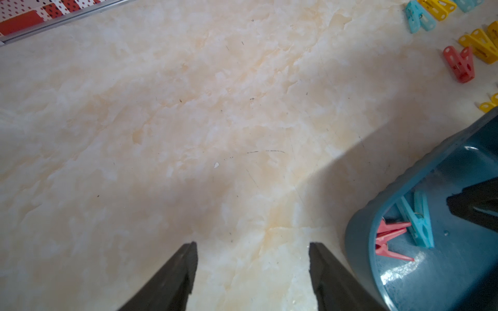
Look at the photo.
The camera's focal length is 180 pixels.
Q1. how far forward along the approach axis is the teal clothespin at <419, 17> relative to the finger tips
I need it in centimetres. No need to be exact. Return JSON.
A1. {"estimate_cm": 28}

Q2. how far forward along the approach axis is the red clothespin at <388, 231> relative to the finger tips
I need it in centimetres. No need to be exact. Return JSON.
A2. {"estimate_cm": 7}

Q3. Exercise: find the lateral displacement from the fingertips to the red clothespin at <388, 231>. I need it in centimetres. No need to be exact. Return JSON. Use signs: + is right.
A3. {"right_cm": 14}

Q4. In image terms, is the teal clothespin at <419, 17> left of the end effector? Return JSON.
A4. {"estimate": false}

